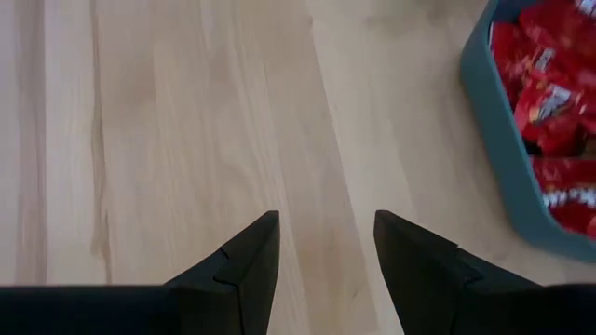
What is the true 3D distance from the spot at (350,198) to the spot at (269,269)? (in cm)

15.2

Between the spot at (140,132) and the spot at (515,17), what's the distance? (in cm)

31.5

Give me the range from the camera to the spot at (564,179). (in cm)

20.4

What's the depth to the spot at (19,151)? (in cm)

24.3

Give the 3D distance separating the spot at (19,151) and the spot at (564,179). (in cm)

41.2

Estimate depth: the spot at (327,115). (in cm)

24.6

